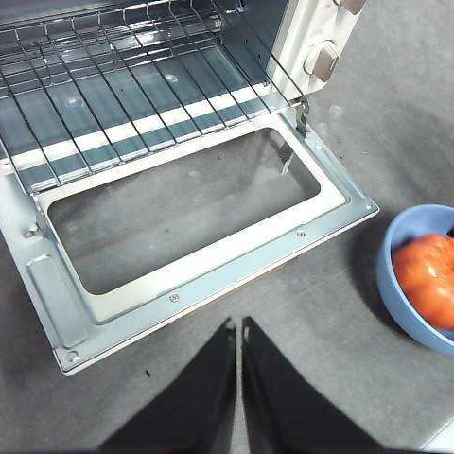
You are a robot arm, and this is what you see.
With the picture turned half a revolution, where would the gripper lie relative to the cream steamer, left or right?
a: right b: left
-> a
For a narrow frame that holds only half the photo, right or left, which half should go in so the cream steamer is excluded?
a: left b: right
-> a
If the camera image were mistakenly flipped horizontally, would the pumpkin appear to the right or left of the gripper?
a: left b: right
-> a
